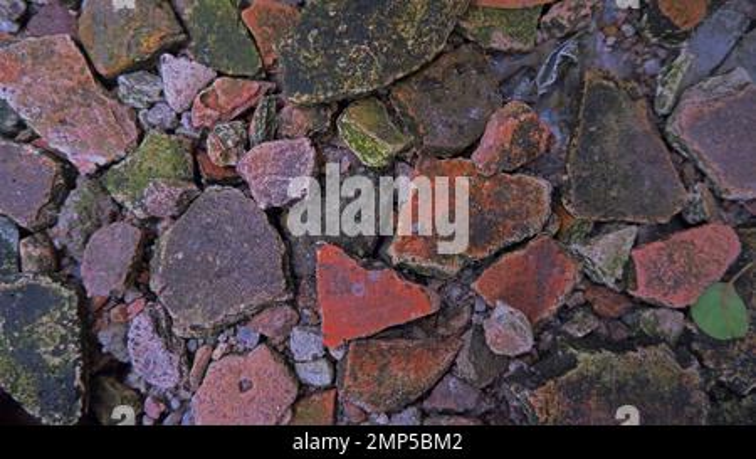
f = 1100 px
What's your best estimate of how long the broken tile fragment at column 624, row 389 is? 10.7 centimeters.
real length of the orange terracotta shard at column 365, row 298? 7.7 centimeters.
